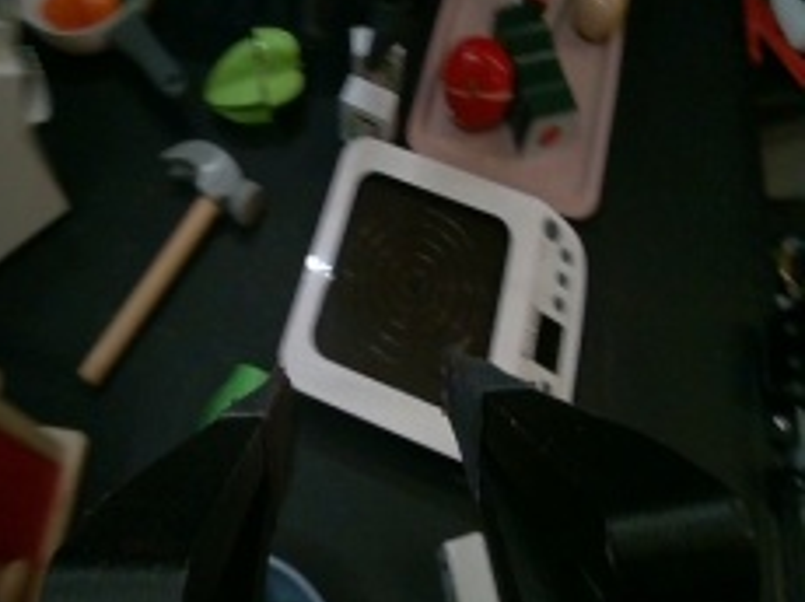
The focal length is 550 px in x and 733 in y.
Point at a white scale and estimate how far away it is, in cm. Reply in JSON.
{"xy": [435, 285], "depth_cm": 35.7}
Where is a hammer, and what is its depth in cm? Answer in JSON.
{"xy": [180, 253], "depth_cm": 38.7}
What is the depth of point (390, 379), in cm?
33.7
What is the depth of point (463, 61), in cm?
41.6
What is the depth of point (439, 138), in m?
0.433
